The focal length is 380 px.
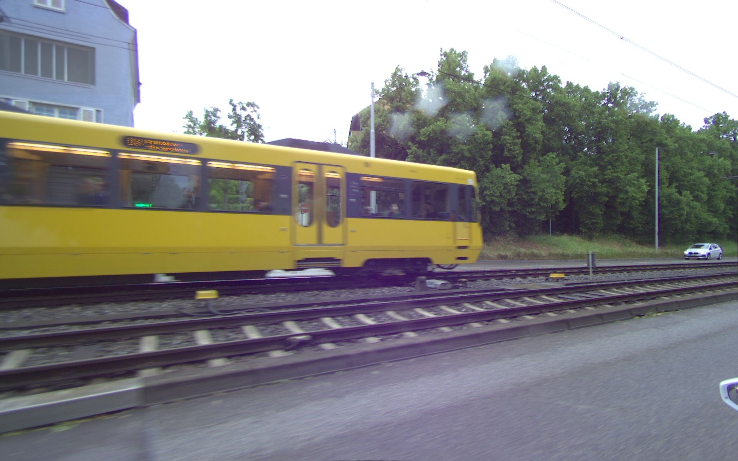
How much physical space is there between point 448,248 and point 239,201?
6450mm

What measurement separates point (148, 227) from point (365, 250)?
523 centimetres

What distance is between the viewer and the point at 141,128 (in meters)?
8.02

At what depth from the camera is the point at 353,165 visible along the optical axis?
1035cm

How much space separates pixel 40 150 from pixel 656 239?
55262 mm

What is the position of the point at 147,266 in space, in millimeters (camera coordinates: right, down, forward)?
(-4736, 682, 7980)

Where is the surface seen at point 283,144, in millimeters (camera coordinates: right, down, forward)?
(-2229, -2149, 9554)

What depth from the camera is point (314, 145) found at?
33.4ft

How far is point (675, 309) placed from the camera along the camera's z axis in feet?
25.9

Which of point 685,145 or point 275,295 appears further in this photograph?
point 685,145

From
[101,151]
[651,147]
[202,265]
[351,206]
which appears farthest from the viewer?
[651,147]

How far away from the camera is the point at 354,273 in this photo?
12369 millimetres

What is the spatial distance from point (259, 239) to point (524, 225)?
2724 centimetres

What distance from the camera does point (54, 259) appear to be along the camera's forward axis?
722 centimetres

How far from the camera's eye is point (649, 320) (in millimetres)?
6810

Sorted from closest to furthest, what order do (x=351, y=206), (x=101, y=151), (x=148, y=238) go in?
(x=148, y=238)
(x=101, y=151)
(x=351, y=206)

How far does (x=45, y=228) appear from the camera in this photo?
7.15 meters

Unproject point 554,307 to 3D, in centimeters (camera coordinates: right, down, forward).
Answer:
(363, 142, 752)

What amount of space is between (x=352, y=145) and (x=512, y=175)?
1946cm

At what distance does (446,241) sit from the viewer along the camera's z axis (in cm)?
1187

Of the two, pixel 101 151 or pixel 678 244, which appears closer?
pixel 101 151

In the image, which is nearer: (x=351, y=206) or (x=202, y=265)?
(x=202, y=265)

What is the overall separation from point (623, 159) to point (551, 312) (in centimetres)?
3971
